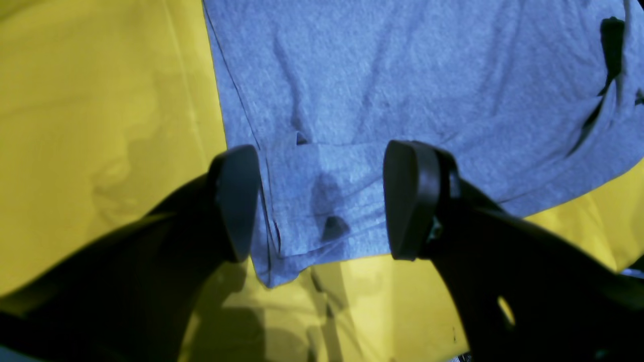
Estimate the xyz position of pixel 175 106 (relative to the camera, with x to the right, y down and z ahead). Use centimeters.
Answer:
(-12.4, -6.3, 22.2)

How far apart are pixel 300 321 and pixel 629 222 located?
345mm

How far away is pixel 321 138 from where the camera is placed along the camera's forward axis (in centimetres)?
23.6

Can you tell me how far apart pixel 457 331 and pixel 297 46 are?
0.279m

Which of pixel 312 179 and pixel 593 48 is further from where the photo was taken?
pixel 593 48

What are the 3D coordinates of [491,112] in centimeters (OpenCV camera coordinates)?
(16.4, -7.1, 27.1)

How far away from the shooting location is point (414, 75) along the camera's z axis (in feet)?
0.878

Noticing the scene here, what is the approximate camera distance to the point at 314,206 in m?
0.218

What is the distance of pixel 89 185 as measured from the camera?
0.198 m

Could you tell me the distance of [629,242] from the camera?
0.886 ft

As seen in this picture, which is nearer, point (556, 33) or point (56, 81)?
point (56, 81)

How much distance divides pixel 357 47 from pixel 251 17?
0.337 ft

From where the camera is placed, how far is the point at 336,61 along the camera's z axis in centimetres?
25.7

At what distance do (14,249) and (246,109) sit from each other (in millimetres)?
186

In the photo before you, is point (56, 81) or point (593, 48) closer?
point (56, 81)

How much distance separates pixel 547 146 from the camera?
27.0cm

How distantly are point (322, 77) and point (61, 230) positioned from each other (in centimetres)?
23.2

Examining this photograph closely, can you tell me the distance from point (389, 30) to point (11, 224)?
347mm

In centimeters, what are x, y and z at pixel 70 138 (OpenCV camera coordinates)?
(-19.4, -3.5, 20.3)

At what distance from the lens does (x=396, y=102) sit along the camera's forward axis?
10.11 inches

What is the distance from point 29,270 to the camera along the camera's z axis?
179 mm
